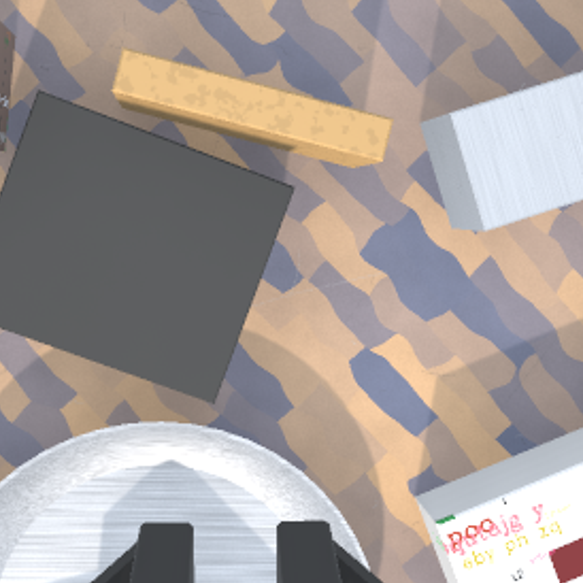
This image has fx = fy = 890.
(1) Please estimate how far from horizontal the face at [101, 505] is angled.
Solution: 0°.
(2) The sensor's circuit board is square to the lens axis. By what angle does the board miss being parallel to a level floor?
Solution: 9°.
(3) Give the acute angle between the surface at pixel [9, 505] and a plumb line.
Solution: 48°.
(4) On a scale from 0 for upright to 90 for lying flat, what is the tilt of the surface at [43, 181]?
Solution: 90°.
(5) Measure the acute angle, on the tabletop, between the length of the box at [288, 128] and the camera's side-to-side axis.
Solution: 14°.
